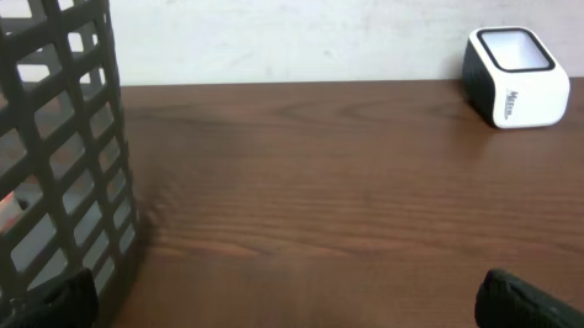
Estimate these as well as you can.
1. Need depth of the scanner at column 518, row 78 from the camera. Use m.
~0.450 m
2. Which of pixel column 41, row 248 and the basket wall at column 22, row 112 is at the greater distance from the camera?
pixel column 41, row 248
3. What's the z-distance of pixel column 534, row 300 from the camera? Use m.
~0.078 m
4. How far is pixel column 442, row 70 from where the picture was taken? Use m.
~0.596 m
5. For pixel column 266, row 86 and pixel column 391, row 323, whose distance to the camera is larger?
pixel column 266, row 86
